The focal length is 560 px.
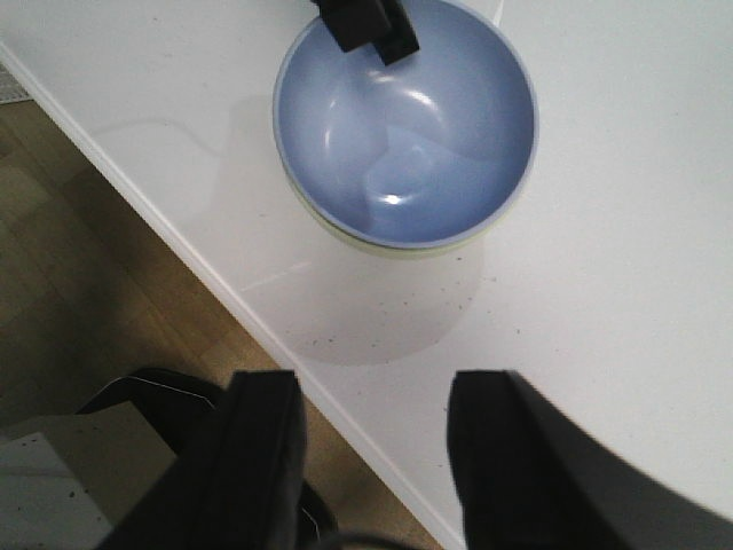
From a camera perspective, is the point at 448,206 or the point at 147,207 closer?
the point at 448,206

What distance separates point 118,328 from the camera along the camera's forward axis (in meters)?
1.192

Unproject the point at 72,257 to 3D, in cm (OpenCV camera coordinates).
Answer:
(-63.5, -1.0, 124.5)

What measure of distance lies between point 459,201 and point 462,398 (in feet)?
0.748

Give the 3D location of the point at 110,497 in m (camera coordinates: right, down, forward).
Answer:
(-0.300, 0.281, 0.677)

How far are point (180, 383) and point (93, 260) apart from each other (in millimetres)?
378

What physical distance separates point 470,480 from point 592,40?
38.1 centimetres

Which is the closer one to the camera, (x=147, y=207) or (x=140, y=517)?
(x=140, y=517)

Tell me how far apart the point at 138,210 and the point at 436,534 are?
25.5 centimetres

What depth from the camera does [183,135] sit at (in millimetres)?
366

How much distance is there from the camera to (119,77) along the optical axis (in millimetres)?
380

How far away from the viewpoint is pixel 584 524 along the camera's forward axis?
70 millimetres

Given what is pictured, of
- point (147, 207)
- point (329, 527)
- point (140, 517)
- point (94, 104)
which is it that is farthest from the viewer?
point (329, 527)

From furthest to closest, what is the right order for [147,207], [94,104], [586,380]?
[94,104], [147,207], [586,380]

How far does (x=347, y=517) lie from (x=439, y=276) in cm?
82.1

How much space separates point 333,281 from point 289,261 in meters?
0.030

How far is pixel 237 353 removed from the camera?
3.857 feet

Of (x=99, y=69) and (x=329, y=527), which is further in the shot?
(x=329, y=527)

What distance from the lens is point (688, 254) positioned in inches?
13.37

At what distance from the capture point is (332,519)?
1.010 metres

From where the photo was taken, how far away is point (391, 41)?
0.293 m

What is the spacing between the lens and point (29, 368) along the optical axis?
3.826 ft

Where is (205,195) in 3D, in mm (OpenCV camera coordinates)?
(-98, -41, 353)
